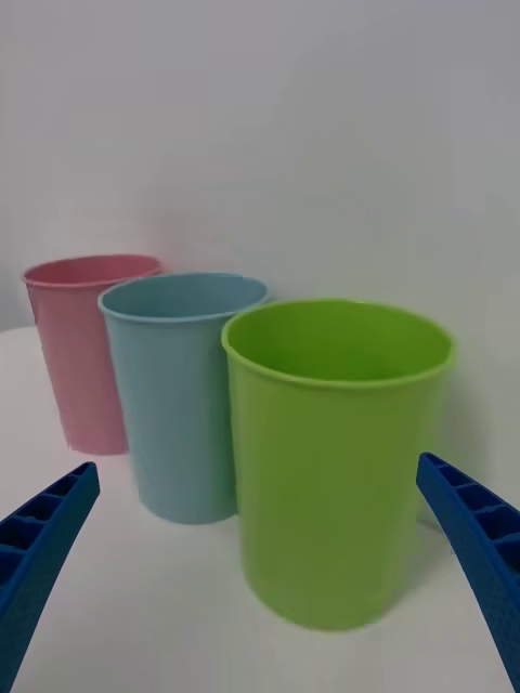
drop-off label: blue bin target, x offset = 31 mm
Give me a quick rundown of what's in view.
Three plastic bins in pink, light blue and green stand in a diagonal row on a white surface, with the green one nearest the camera. A plain pale wall is behind them. Blue gripper fingers show at the lower left and right edges.

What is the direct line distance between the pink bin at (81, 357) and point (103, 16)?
Approx. 40.1 cm.

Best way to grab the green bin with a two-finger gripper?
Pinch the rim wall, gently.

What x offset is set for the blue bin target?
The x offset for the blue bin target is 31 mm.

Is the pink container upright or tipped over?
It's standing upright.

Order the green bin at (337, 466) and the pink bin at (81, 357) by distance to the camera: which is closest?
The green bin.

